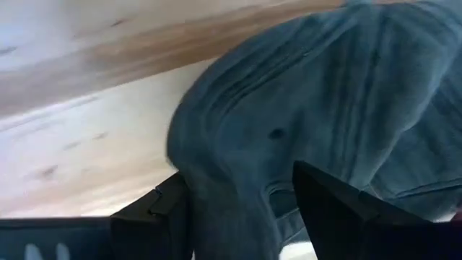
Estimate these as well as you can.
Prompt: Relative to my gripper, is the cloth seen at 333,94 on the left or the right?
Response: right

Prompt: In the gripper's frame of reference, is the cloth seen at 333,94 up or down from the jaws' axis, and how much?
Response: up: 33 millimeters

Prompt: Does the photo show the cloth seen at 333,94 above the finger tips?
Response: yes

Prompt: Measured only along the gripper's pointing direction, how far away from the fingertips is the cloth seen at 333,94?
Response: 22 millimeters

